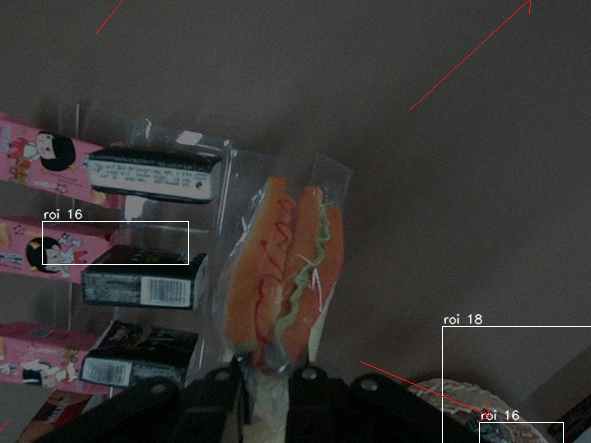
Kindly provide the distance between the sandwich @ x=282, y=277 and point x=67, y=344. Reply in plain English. The real-world distance between the sandwich @ x=282, y=277 and point x=67, y=344 is approximately 30.0 cm.
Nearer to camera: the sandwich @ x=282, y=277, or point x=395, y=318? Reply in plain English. Measured from the camera, the closer of the sandwich @ x=282, y=277 and point x=395, y=318 is the sandwich @ x=282, y=277.
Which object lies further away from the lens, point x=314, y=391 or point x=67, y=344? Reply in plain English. Between point x=67, y=344 and point x=314, y=391, the one that lies farther from the camera is point x=67, y=344.
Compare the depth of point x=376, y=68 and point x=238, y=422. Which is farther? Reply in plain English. For point x=376, y=68 versus point x=238, y=422, the deeper object is point x=376, y=68.
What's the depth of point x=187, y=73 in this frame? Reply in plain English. In camera coordinates, point x=187, y=73 has a depth of 33.6 cm.
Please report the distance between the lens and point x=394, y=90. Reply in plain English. Looking through the camera, point x=394, y=90 is about 35.0 cm away.
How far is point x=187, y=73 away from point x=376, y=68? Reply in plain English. The estimated distance from point x=376, y=68 to point x=187, y=73 is 18.1 cm.
